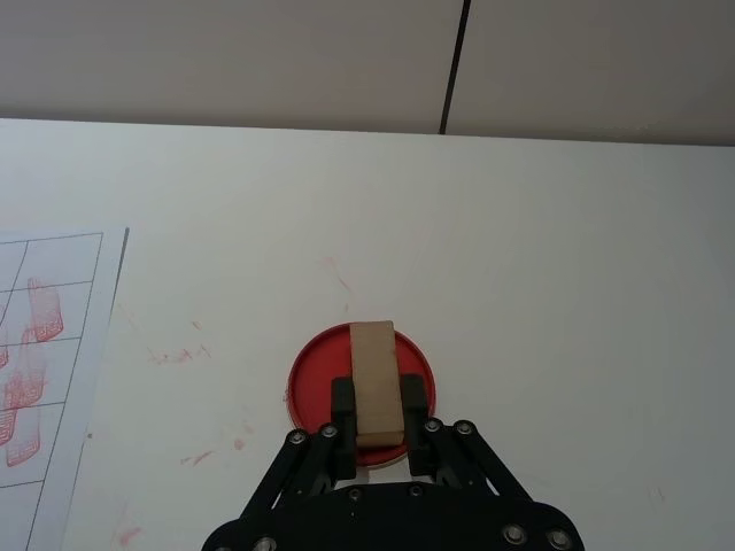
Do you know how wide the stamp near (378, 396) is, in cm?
1.7 centimeters
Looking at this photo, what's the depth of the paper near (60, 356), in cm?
21.6 centimeters
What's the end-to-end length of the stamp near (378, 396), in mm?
49 millimeters
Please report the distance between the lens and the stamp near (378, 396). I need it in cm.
17.3 centimeters
